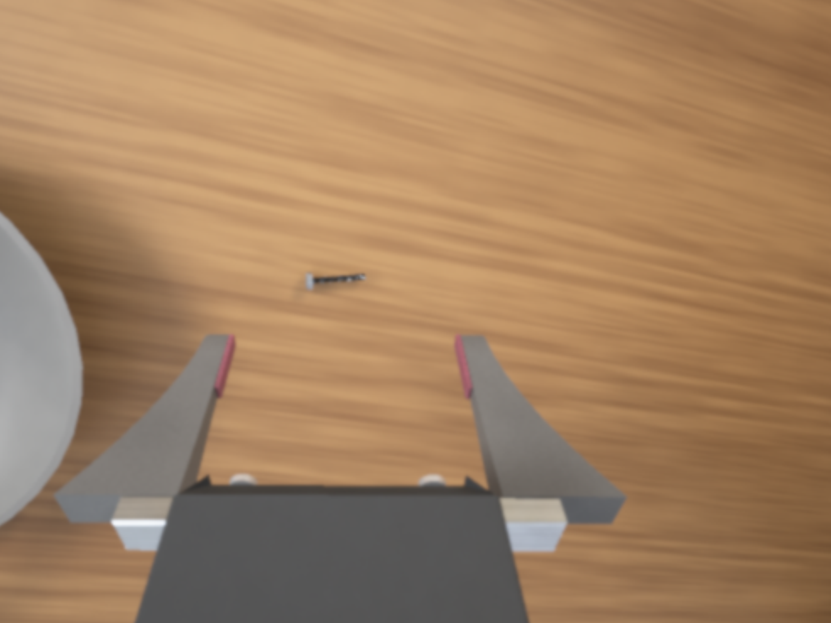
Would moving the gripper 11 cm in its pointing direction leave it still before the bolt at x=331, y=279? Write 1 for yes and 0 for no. 0
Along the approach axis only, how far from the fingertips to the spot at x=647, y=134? 10.9 cm
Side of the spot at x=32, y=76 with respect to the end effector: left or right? left
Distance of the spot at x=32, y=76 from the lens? 18.0 cm
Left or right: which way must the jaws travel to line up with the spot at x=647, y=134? right
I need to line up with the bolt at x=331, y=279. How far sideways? left 0.7 cm
